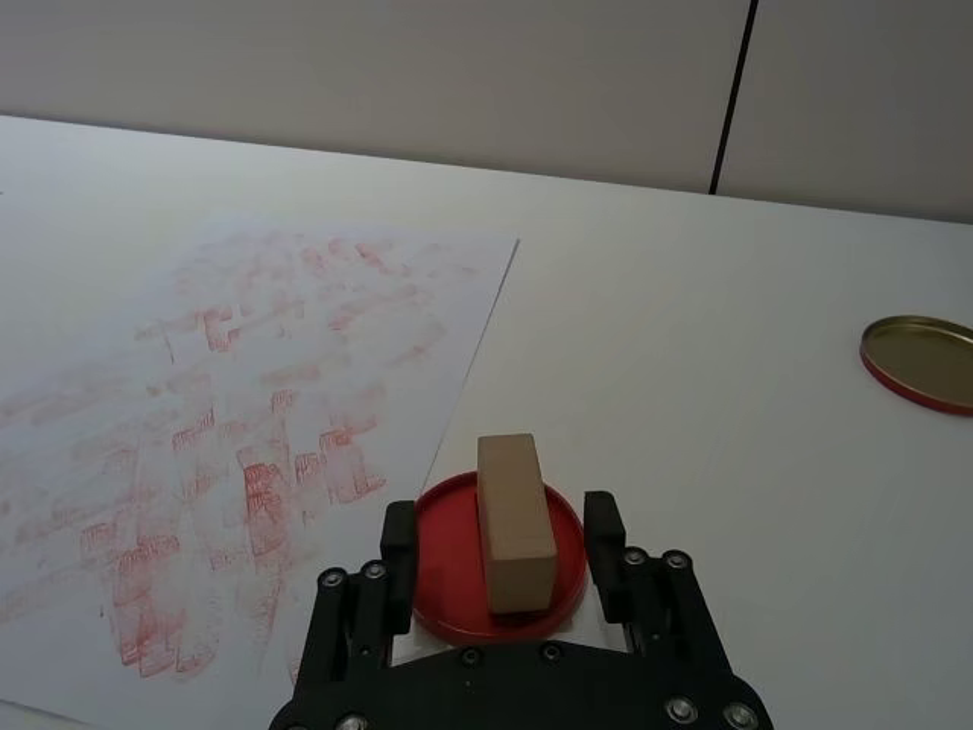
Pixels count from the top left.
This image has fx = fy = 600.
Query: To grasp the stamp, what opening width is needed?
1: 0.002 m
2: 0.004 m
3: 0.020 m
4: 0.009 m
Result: 3
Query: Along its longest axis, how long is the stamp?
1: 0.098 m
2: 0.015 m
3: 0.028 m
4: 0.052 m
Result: 4
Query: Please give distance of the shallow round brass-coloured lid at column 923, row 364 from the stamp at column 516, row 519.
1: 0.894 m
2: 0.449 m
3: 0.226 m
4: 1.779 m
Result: 3
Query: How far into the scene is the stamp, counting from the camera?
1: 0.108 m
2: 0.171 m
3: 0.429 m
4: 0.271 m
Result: 2
